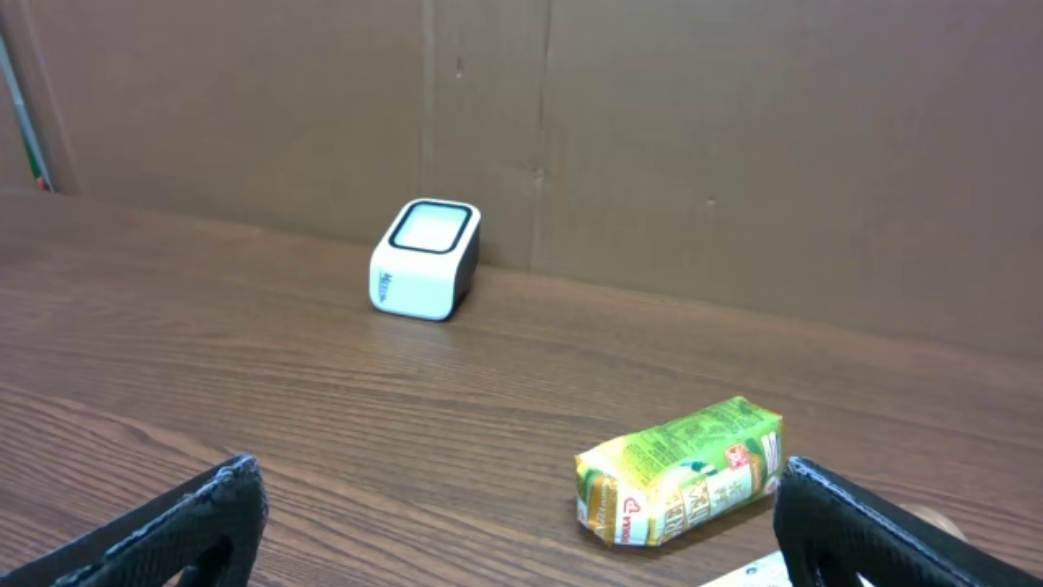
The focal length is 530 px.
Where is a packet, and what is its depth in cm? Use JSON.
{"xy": [686, 470], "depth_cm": 29.7}
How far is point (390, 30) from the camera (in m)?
0.599
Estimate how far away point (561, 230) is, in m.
0.632
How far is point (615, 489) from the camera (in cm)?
28.7
